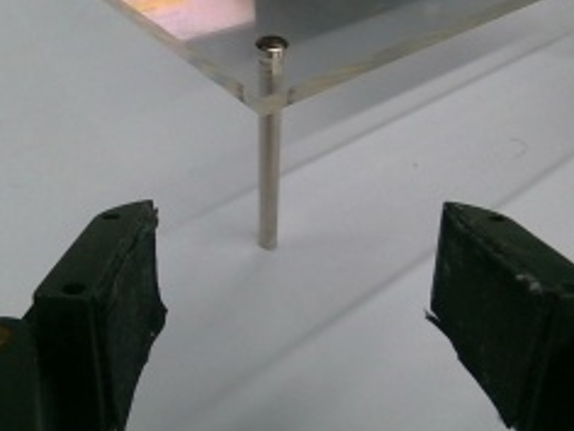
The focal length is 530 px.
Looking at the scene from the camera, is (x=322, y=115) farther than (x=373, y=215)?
Yes

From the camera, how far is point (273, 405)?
0.463 feet

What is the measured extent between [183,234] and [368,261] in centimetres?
6.2

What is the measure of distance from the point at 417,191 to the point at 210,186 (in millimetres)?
77

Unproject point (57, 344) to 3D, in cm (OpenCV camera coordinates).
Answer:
(-3.2, 1.8, 7.0)

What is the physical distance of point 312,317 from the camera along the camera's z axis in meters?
0.16

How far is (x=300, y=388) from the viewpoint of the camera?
0.15 meters

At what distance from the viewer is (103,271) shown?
7.6 cm

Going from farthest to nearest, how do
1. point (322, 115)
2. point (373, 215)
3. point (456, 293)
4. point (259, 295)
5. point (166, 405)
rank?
point (322, 115)
point (373, 215)
point (259, 295)
point (166, 405)
point (456, 293)

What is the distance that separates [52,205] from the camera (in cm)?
17.0

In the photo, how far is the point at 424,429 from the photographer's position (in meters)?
0.14

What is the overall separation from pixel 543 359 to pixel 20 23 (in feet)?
0.77

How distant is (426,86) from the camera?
9.58 inches

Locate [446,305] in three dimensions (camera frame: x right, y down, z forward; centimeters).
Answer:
(3.0, 1.7, 9.9)

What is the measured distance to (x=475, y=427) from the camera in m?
0.15

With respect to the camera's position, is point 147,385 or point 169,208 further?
point 169,208

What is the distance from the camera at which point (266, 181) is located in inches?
6.20

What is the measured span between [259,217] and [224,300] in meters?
0.03

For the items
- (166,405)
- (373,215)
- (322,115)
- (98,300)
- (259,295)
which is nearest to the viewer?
(98,300)

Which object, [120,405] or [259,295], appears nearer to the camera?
[120,405]

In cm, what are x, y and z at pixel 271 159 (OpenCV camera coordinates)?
(-0.5, -1.6, 15.2)

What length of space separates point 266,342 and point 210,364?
1.8 cm

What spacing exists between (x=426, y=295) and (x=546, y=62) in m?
0.17
